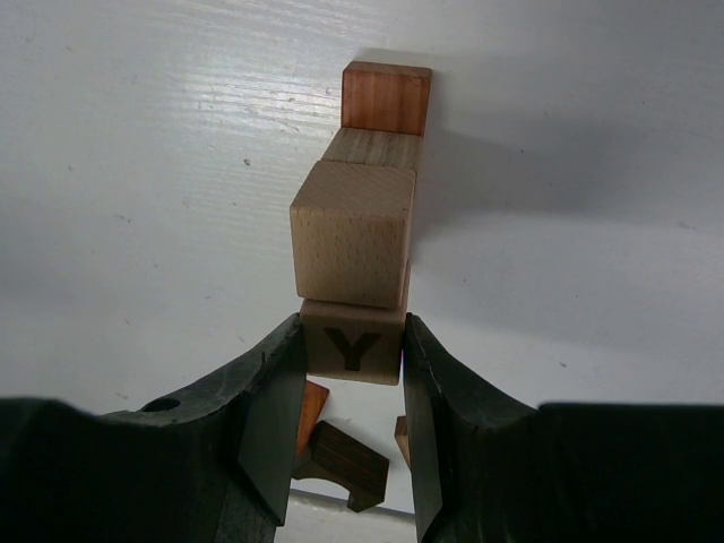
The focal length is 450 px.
Prompt: hand lined up w/ the reddish block located at (x=386, y=98) to within 0.02 m?
Response: nope

Prompt: Give the distance from the end effector fingertips to the pale cube located at (x=351, y=232). Measure in meters. Reply in plain English.
Response: From the fingertips, the distance to the pale cube located at (x=351, y=232) comes to 0.045 m.

Prompt: Which direction and how far sideways to align the fingertips with the tan block located at (x=373, y=147)? Measure in meters. Reply in plain English.
Response: Centering the tool tip on the tan block located at (x=373, y=147) calls for a sideways translation of 0.006 m right.

Prompt: tcp to the reddish block located at (x=386, y=98) along the approach axis, how far
Measure in meters. Reply in plain English.
Response: The approach-axis offset between the TCP and the reddish block located at (x=386, y=98) is 0.060 m.

Prompt: Would the gripper still be short of the tan block located at (x=373, y=147) after advancing 0.07 m in the direction it points?
Response: nope

